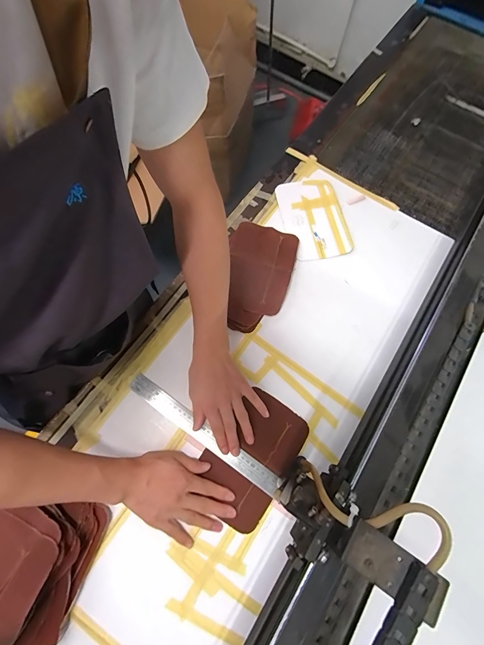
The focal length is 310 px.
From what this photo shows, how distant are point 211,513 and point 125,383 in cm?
24.9

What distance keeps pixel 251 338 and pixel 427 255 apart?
39.0 centimetres

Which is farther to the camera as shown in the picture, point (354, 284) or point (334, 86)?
point (334, 86)

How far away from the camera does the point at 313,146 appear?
72.1cm

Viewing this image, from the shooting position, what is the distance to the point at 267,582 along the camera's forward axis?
1.473 ft

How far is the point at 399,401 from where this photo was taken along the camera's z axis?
39.7 centimetres

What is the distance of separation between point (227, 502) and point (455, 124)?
38.24 inches

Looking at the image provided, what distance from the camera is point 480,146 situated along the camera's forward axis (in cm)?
72.8

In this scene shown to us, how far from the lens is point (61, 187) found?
231 millimetres

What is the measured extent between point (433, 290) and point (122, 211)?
43.6 cm

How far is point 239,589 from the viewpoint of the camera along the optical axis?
1.458 ft

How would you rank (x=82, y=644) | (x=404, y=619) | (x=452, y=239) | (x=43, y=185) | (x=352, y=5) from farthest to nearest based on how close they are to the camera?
(x=352, y=5), (x=452, y=239), (x=82, y=644), (x=404, y=619), (x=43, y=185)

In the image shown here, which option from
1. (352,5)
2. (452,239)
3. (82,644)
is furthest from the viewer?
(352,5)

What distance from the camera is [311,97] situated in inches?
61.96

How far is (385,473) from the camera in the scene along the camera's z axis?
0.367 metres

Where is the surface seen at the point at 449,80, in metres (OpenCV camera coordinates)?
(0.521, -0.608, 0.777)

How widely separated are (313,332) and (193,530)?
15.04 inches

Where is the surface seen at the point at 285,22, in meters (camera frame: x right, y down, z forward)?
(0.212, -1.452, 1.495)

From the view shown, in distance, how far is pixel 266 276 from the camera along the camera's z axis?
0.599m

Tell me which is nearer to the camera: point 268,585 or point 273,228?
point 268,585

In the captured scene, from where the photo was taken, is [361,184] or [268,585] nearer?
[268,585]

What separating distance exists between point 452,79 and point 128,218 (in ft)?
3.076

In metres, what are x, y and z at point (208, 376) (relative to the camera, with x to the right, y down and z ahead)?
(-0.054, 0.085, 0.491)
